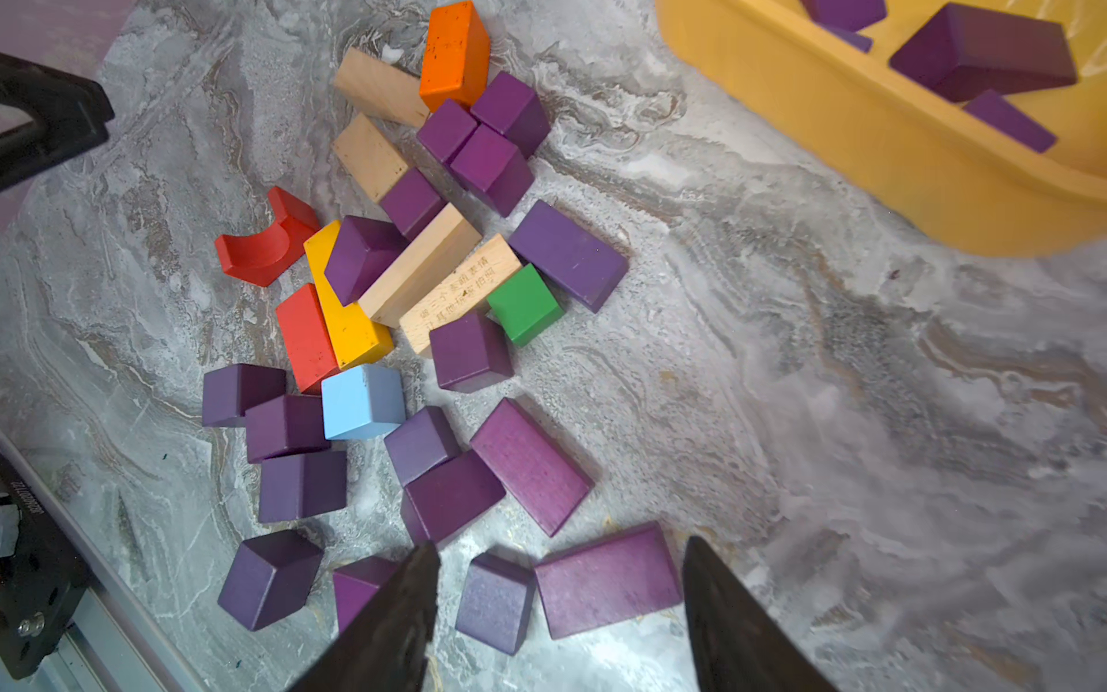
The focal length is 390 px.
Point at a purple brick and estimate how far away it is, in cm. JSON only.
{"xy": [267, 587], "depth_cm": 19.5}
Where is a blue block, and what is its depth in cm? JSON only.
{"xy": [363, 392], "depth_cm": 20.2}
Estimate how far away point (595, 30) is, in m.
0.245
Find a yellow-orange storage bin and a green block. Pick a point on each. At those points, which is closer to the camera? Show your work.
Yellow-orange storage bin: at (1001, 200), depth ≈ 12.6 cm
Green block: at (524, 304), depth ≈ 20.4 cm
Comparison: 12.6 < 20.4
Closer to the camera: yellow-orange storage bin
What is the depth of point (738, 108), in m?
0.209
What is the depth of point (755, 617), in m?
0.070
